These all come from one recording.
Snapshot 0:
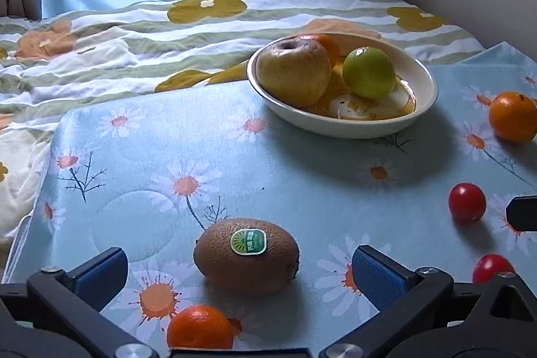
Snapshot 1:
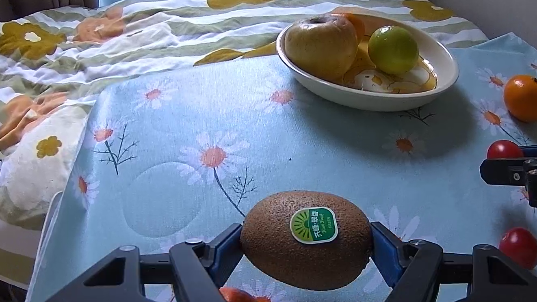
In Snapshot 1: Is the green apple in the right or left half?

right

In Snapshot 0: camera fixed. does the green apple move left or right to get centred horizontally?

left

